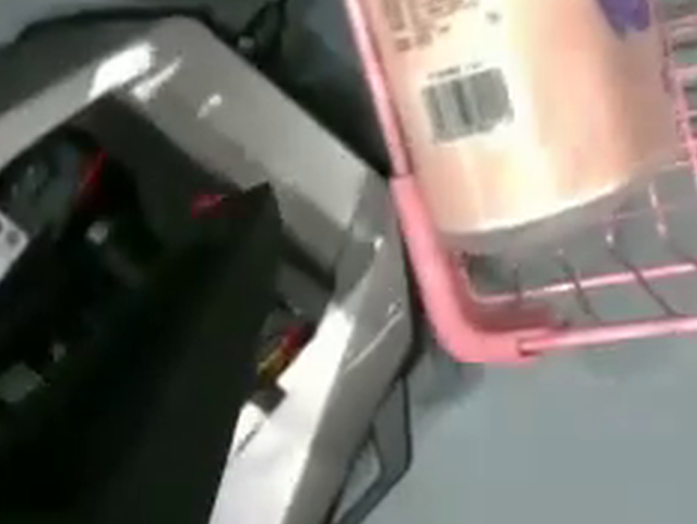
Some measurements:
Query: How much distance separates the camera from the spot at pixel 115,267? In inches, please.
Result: 38.8in.
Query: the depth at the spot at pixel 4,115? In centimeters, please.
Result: 95.9cm.
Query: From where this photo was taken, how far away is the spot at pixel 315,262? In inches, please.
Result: 36.7in.
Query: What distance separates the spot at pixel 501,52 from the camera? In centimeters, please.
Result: 31.6cm.
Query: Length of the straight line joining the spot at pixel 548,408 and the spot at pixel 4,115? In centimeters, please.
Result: 61.7cm.
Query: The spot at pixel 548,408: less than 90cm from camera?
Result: No.
